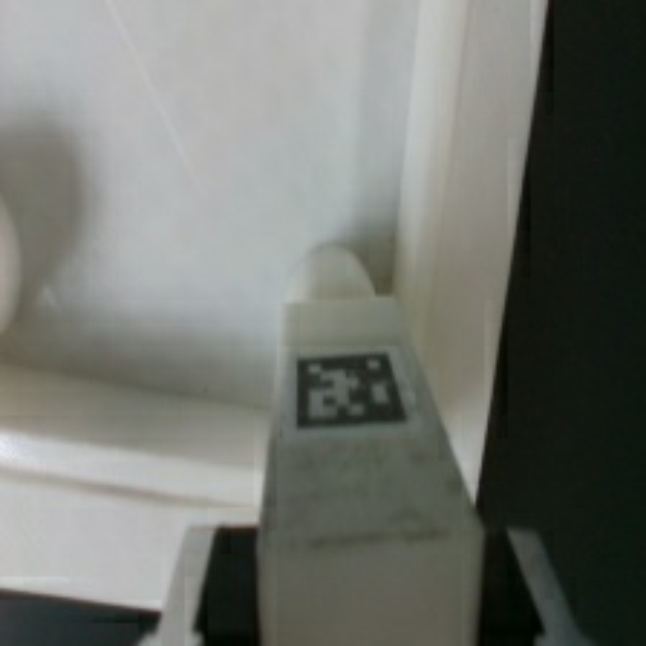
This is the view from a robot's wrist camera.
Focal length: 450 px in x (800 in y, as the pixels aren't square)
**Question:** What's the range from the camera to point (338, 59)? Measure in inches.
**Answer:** 5.5 inches

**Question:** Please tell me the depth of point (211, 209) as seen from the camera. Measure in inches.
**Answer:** 5.7 inches

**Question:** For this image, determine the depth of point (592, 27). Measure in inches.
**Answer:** 5.7 inches

